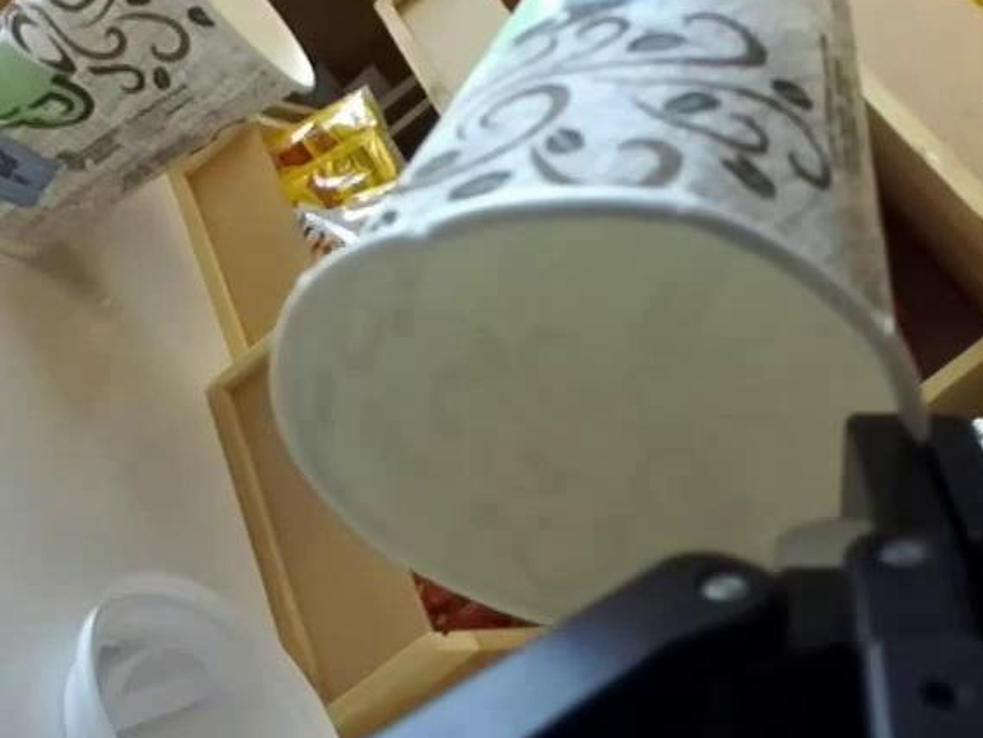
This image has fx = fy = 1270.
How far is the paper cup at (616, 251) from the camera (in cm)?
17.0
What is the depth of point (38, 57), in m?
0.397
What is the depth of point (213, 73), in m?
0.406
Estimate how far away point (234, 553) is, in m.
0.432
